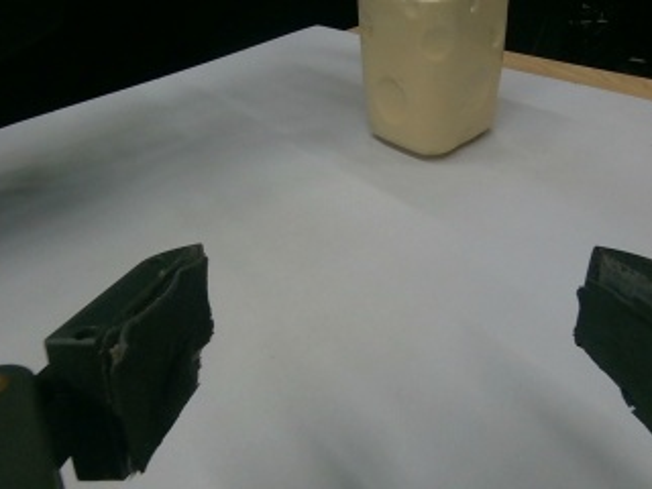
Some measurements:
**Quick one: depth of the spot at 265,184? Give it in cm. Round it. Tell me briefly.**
Close to 33 centimeters.

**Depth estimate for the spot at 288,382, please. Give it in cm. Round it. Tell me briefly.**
Close to 20 centimeters.

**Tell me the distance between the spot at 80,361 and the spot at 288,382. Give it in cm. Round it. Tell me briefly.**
Just about 14 centimeters.

